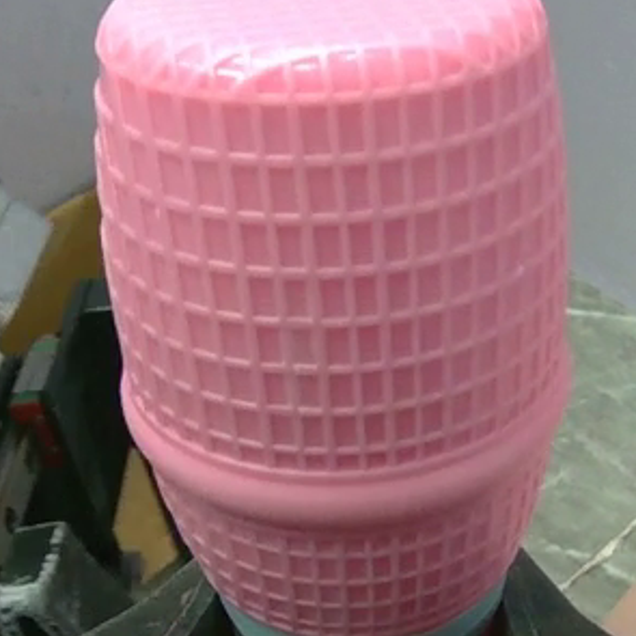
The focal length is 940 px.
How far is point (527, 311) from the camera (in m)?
0.076
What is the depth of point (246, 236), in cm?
6.5
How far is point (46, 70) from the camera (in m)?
0.468
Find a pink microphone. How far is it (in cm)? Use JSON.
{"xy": [335, 188], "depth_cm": 6.3}
